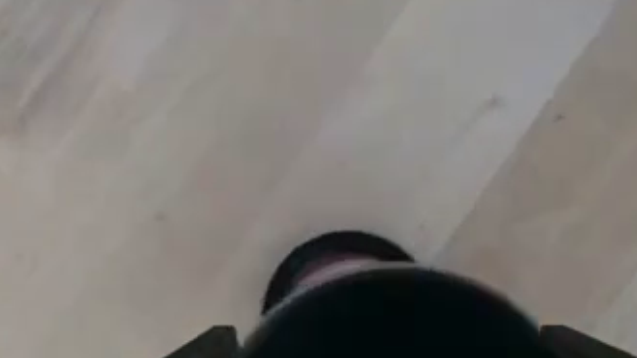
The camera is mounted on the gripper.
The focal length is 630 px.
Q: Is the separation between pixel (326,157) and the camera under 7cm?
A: No.
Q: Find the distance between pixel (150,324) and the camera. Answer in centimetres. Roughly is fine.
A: 17
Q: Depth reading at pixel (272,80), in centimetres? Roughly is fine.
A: 17
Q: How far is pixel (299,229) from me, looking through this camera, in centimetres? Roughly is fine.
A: 17
